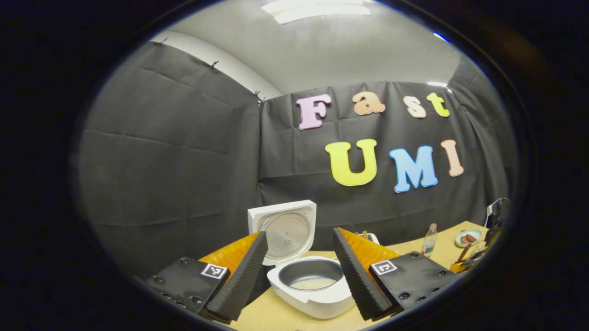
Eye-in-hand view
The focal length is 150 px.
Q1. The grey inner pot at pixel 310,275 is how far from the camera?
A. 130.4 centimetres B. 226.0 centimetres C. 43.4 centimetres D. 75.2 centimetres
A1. C

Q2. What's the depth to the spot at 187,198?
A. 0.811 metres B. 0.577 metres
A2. B

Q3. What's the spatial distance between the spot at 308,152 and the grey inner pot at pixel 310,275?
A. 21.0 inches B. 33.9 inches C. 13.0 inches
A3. B

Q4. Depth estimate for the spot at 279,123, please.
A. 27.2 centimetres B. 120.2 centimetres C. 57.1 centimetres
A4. B

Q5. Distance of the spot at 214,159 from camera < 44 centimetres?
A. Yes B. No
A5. B

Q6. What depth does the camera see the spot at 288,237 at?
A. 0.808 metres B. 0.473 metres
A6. B

